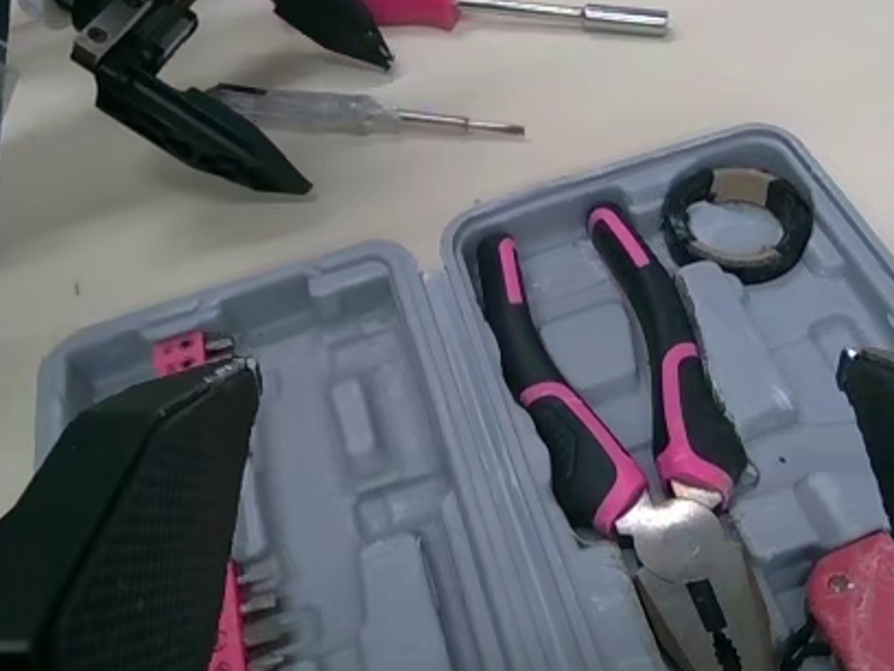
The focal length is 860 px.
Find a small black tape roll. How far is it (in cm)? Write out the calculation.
Position in the image: (753, 186)
Edges: (664, 200), (807, 242)
Size in pixels = sqrt((807 - 664)^2 + (242 - 200)^2) = 149 px
True size ≈ 4.4 cm
Depth = focal length * true size / size in pixels = 860 * 4.4 / 149 = 25.4 cm
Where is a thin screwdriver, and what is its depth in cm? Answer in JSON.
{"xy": [276, 110], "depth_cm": 34.1}
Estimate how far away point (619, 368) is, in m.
0.245
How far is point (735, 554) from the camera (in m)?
0.205
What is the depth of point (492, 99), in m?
0.336
